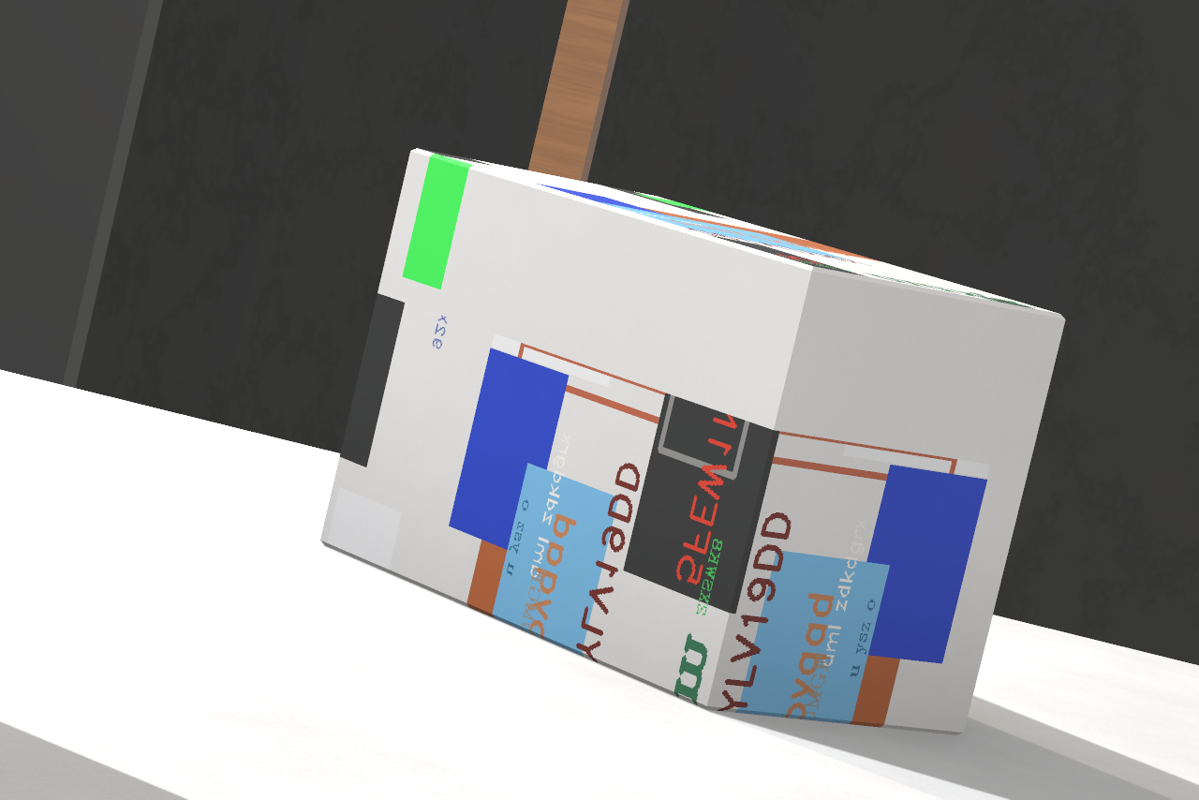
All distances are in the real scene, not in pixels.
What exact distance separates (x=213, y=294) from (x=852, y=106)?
3.750 ft

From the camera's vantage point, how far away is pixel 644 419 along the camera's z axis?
786mm

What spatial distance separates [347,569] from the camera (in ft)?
2.728

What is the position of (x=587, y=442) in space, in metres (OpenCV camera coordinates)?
(-0.002, 0.008, 0.797)

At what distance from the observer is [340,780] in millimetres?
623

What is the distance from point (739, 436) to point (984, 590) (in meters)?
0.063

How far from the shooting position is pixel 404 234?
847 mm

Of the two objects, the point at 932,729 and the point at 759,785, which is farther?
the point at 932,729

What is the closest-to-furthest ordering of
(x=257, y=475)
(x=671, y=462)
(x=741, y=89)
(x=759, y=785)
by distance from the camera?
(x=759, y=785), (x=671, y=462), (x=257, y=475), (x=741, y=89)

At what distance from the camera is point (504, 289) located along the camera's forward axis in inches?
32.32

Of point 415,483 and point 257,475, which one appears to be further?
point 257,475

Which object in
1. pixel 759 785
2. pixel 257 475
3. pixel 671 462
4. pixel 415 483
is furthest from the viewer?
pixel 257 475

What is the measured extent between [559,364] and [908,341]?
0.228 feet

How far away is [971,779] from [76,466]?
21.8 centimetres

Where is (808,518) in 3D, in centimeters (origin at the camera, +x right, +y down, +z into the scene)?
(3.7, 2.1, 76.9)

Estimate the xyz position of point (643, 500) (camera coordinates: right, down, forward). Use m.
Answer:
(0.008, 0.018, 0.783)

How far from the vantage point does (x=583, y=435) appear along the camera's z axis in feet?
2.619

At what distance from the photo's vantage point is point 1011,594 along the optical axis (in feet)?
13.829

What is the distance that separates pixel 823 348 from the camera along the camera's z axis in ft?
2.501

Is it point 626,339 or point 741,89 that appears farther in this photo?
point 741,89

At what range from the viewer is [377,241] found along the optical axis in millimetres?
5095

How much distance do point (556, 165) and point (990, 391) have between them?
2.296m

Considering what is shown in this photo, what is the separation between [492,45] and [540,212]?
417.1 cm
